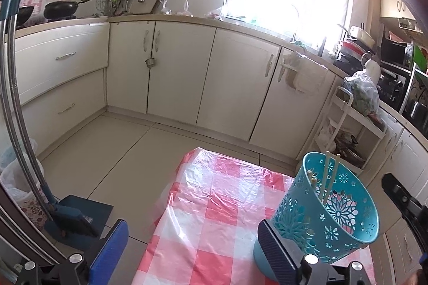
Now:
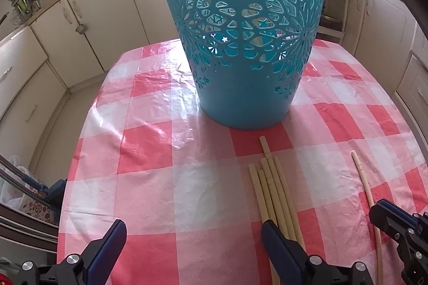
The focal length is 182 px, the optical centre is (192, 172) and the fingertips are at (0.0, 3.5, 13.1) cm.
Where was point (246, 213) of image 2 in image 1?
out of view
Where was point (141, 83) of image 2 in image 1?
[215, 205]
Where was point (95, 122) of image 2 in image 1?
[173, 228]
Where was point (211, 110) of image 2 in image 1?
[259, 262]
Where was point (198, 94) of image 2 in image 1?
[255, 245]
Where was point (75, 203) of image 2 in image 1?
out of view
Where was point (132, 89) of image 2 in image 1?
[206, 208]
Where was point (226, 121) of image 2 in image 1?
[265, 272]
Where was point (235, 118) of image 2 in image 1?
[272, 275]
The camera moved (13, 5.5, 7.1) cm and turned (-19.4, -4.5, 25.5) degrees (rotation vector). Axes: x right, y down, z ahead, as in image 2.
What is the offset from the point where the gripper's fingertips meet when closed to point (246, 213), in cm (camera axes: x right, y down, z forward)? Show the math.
Same point in image 1: out of view, so can't triangulate
Estimated depth: about 12.8 cm
Right of the camera: about 4.0 cm
Down from the camera: about 3.1 cm
Offset = (right, down, depth) - fingertips = (4.0, 3.1, 12.8) - (0.0, 3.5, 13.1) = (4.0, -0.4, -0.3) cm
Would closing now pinch that exact spot? maybe
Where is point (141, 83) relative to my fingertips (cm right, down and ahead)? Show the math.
Same point in image 1: (215, 205)
Lens distortion: too large to triangulate
Estimated depth: about 22.5 cm
Right of the camera: about -7.0 cm
Down from the camera: about -12.4 cm
Offset = (right, down, depth) - fingertips = (-7.0, -12.4, 22.5) - (0.0, 3.5, 13.1) = (-7.0, -15.9, 9.4) cm
Would closing now pinch that exact spot? no
